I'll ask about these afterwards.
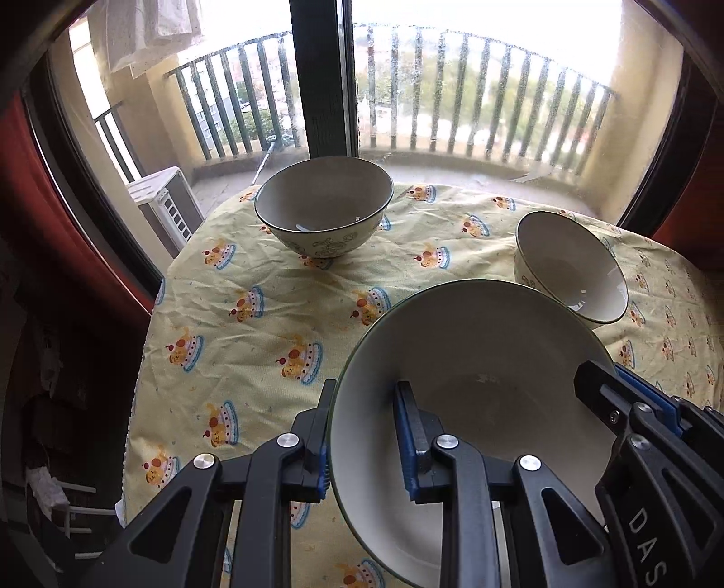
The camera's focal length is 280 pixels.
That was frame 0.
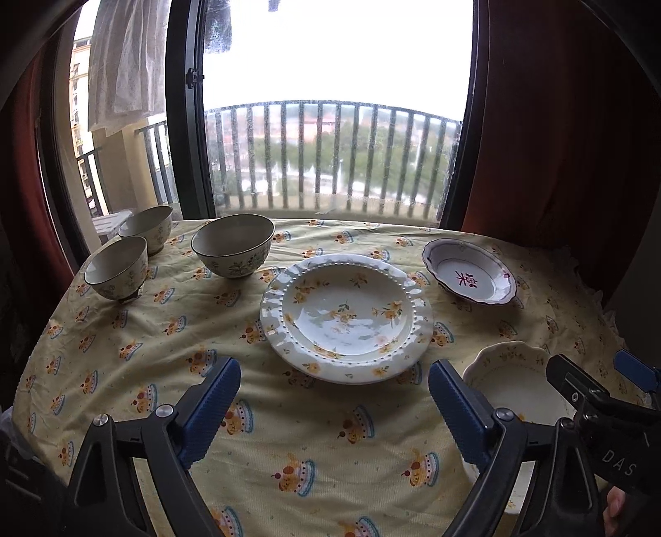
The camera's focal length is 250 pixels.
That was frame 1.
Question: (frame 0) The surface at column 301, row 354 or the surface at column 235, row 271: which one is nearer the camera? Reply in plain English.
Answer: Looks like the surface at column 301, row 354.

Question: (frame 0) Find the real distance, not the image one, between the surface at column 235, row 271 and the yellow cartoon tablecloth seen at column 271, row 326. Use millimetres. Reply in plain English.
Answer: About 86 mm apart.

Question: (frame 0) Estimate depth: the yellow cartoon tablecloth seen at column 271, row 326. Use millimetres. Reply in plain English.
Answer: It's 239 mm away.

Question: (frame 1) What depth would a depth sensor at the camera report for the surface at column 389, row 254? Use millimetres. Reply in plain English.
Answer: Its depth is about 449 mm.

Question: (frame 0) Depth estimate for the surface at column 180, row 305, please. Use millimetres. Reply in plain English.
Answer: 239 mm, roughly.

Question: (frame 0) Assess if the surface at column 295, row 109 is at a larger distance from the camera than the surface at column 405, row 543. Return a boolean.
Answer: true

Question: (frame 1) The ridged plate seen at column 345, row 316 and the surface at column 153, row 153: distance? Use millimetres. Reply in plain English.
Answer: Close to 2662 mm.

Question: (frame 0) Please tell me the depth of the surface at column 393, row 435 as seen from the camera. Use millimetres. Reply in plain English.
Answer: Its depth is about 107 mm.

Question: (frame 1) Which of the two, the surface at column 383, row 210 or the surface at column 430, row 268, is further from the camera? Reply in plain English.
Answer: The more distant is the surface at column 383, row 210.

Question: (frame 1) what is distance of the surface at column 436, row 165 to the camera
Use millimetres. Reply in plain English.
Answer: Somewhere near 616 mm.

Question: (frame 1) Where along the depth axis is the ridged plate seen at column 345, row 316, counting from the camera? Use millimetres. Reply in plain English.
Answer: Somewhere near 325 mm.

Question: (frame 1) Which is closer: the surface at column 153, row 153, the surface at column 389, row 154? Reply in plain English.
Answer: The surface at column 389, row 154 sits closer.

